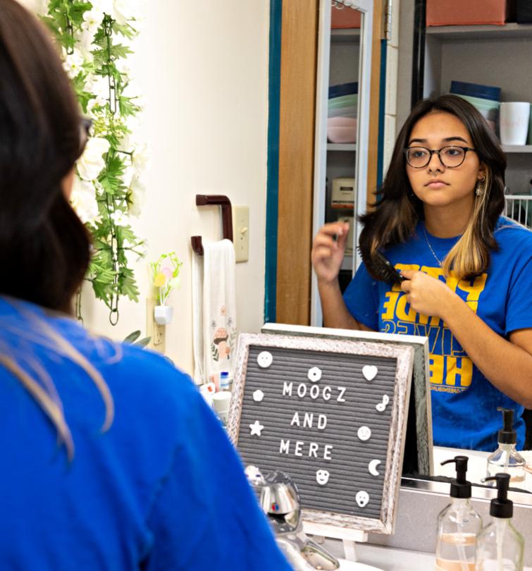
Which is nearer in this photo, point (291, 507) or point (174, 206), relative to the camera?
point (291, 507)

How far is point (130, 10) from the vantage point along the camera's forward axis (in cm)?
117

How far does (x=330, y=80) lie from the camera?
136cm

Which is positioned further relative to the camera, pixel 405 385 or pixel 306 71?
pixel 306 71

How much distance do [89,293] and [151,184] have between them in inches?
9.6

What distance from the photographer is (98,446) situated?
365 mm

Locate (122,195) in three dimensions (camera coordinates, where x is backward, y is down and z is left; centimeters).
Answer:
(-116, -13, 21)

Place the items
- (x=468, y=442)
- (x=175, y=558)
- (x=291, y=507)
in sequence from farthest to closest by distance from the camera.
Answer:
(x=468, y=442)
(x=291, y=507)
(x=175, y=558)

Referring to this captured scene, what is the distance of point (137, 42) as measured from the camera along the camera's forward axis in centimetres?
125

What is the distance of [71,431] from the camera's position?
0.36 meters

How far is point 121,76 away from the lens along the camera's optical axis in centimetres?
117

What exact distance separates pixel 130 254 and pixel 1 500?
915mm

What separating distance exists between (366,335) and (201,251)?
1.62ft

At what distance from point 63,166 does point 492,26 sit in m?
1.01

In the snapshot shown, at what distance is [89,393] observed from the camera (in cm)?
37

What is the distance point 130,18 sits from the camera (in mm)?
1163

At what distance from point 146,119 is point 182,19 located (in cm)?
21

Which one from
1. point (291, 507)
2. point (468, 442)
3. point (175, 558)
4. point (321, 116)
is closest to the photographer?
point (175, 558)

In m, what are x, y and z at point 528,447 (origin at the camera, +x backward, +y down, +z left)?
(-1.12, 0.23, -0.38)

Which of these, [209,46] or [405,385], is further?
[209,46]

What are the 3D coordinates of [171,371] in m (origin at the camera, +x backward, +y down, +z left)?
(-0.40, 0.04, 0.05)

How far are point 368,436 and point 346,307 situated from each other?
0.38 meters

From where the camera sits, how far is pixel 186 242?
1393 millimetres
